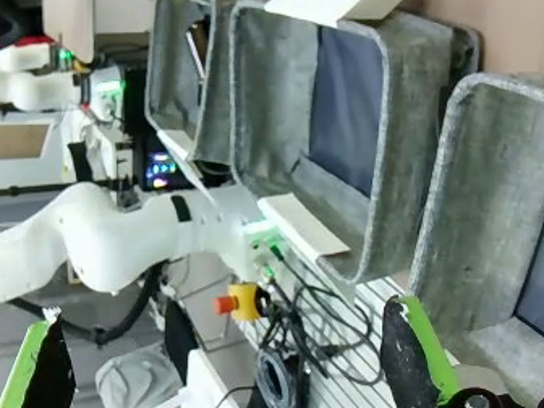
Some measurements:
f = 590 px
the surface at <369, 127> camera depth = 60.7 centimeters.
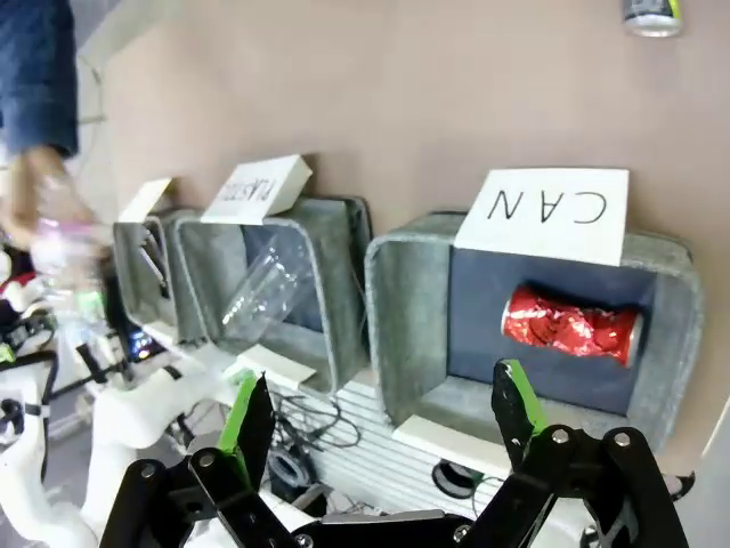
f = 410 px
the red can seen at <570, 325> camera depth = 33.6 centimeters.
